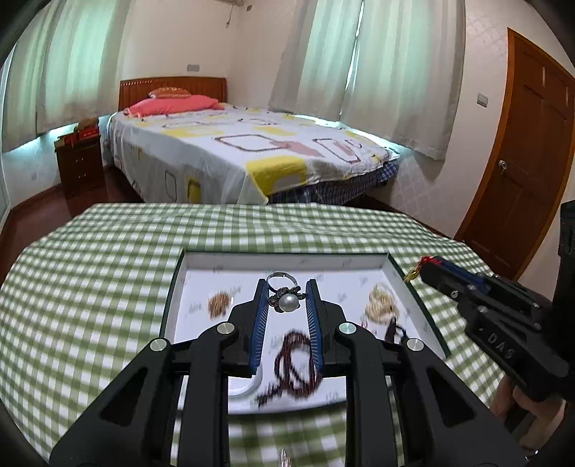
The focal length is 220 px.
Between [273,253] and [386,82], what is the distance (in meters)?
1.653

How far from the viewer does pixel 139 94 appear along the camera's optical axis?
1512 mm

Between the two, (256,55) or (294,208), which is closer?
(294,208)

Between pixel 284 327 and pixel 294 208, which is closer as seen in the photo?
pixel 284 327

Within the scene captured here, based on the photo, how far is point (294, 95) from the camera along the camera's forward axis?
1.751 meters

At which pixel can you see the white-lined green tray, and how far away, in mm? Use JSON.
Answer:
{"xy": [172, 298], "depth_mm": 223}

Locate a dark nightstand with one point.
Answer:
(81,165)

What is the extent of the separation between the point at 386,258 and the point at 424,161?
146.3 cm

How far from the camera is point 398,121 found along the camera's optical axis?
1315 mm

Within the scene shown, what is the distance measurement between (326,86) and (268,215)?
1611 mm

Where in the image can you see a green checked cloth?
(90, 287)

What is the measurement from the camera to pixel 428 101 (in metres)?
1.117

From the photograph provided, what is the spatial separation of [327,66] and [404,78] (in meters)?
0.652

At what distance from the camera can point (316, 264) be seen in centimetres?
33.4

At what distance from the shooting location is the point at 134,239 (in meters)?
0.321

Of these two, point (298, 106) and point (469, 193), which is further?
point (298, 106)

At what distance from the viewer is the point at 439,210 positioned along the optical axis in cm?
143.6

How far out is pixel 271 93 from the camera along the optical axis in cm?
190.4

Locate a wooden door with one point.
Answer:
[528, 161]

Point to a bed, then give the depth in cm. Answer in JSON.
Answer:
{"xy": [233, 151], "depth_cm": 58.5}

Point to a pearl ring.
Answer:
(288, 301)

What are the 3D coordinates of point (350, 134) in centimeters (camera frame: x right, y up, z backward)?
(45.5, 70.6, -145.2)

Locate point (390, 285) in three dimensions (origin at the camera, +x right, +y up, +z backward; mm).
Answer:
(170, -89, -333)
